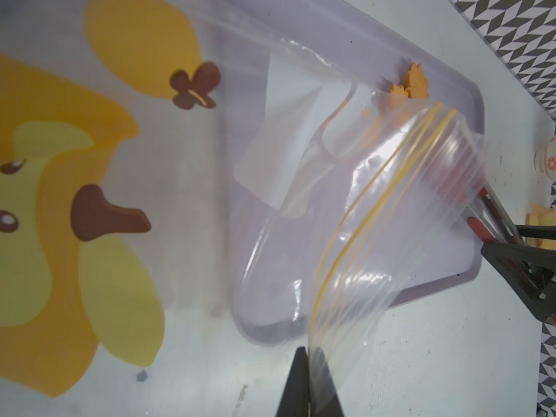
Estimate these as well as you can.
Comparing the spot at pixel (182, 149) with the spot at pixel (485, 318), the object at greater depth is the spot at pixel (485, 318).
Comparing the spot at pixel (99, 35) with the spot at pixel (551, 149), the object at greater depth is the spot at pixel (551, 149).
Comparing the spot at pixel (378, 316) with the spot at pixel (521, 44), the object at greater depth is the spot at pixel (521, 44).
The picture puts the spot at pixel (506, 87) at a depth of 429 mm.
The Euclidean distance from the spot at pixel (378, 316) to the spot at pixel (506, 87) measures 498 mm.
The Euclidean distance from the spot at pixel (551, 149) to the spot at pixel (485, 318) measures 396 mm.
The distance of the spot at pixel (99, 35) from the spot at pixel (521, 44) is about 608 mm.
